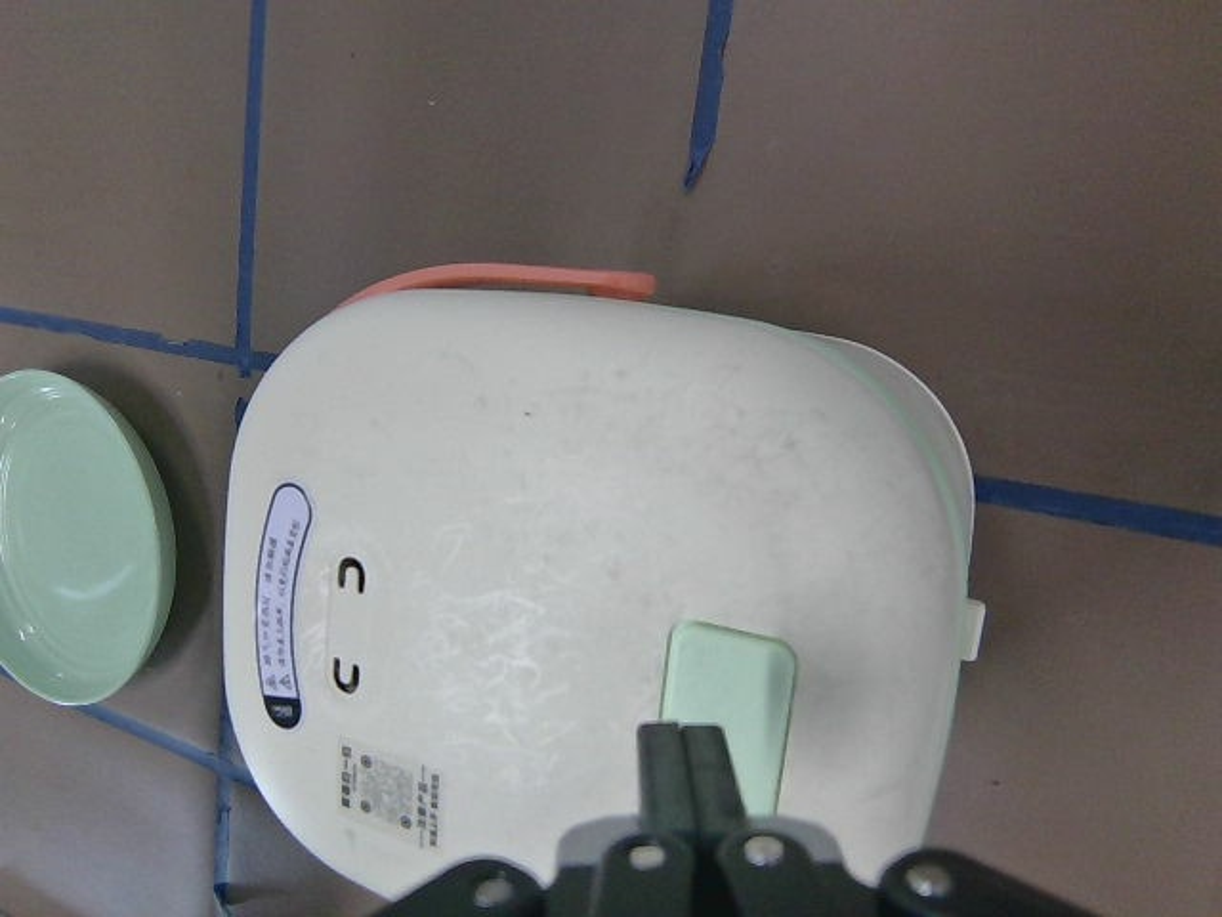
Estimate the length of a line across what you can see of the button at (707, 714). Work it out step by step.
Real size ~ 2.6 cm
Opposite edges: (661, 707), (789, 728)
Size in pixels = sqrt((789 - 661)**2 + (728 - 707)**2) = 130 px
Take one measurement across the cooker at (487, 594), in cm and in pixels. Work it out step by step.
Real size ~ 18.2 cm
Opposite edges: (224, 594), (967, 594)
Size in pixels = 967 - 224 = 743 px
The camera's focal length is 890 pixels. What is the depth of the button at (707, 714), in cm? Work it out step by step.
Distance from the camera = focal length * real size / size in pixels = 890 * 2.6 / 130 = 17.8 cm
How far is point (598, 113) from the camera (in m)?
0.37
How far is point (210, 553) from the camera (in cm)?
50.2
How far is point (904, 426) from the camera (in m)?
0.18
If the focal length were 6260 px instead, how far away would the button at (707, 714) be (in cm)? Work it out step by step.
Distance from the camera = focal length * real size / size in pixels = 6260 * 2.6 / 130 = 125.2 cm
